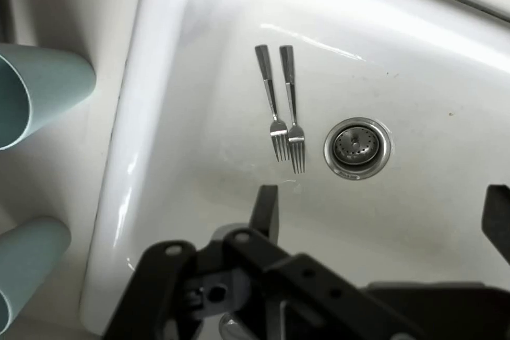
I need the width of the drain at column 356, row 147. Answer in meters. Around 0.112 meters
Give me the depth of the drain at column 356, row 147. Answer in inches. Around 25.9 inches
